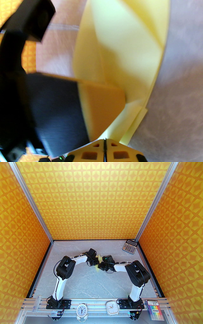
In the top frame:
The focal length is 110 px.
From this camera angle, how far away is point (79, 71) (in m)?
0.130

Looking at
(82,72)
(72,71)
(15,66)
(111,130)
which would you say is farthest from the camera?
(72,71)

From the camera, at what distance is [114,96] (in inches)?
2.82

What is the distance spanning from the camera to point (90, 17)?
10.0 cm

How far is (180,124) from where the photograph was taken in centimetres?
5.0

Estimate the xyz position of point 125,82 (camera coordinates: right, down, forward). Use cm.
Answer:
(1.8, -0.3, 8.0)

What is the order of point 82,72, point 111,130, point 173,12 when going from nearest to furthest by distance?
1. point 173,12
2. point 111,130
3. point 82,72

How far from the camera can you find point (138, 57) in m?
0.068

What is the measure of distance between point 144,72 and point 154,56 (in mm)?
13

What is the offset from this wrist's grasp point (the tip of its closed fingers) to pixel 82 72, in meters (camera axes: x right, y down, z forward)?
(-0.027, -0.066, 0.036)

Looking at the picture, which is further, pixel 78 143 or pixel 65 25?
pixel 65 25

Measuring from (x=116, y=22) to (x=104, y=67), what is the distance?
42 mm

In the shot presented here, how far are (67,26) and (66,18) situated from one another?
0.064ft

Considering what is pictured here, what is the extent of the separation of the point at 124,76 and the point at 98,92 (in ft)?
0.098

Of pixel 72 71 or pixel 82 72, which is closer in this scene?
pixel 82 72

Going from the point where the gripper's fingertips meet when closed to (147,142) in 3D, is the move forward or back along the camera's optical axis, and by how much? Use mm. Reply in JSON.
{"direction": "back", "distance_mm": 20}

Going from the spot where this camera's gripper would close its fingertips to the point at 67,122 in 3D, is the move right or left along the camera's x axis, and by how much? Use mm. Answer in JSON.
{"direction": "left", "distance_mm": 21}

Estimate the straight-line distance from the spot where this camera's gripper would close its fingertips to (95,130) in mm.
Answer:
41

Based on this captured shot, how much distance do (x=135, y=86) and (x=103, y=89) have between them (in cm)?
2.5

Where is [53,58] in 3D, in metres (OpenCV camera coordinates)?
(-0.109, -0.063, 0.212)

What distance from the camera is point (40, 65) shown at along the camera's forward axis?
0.373 m

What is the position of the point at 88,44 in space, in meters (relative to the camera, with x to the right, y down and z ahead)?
(-0.016, -0.047, 0.110)

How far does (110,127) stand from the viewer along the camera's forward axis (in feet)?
0.326

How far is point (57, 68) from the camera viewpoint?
0.196m

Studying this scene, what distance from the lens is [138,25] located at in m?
0.062

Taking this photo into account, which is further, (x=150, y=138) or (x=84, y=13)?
(x=84, y=13)

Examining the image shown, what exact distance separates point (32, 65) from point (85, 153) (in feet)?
2.121
